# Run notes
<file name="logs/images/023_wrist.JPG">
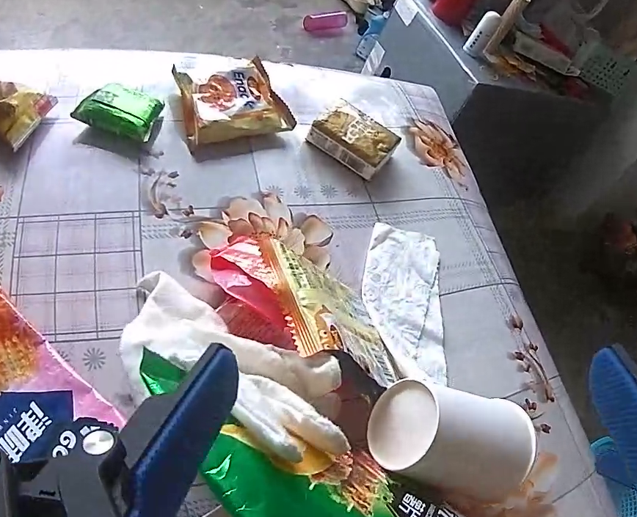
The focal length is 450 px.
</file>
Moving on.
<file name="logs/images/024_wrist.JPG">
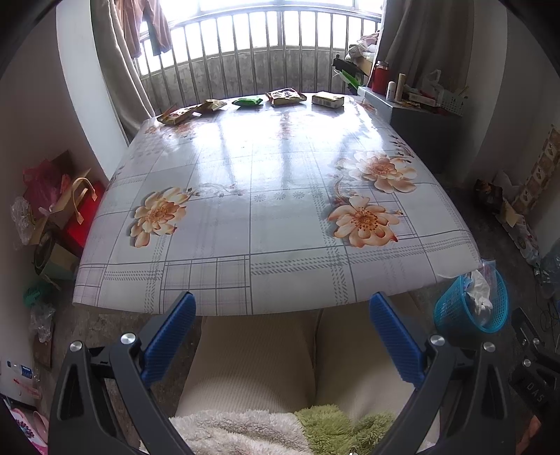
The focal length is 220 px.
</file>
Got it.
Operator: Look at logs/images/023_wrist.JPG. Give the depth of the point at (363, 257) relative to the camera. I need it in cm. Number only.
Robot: 36.7
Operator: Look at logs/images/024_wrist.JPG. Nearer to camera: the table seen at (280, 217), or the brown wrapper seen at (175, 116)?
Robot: table
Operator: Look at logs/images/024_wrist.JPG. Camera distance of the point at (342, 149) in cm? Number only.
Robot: 34.5
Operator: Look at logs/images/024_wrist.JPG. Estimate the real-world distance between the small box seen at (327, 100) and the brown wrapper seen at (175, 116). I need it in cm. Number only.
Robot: 42.2
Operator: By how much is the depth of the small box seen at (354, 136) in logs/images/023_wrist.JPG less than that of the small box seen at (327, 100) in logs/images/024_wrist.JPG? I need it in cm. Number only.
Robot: 7.1
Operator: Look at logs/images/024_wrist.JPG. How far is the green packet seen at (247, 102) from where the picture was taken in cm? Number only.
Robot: 49.7
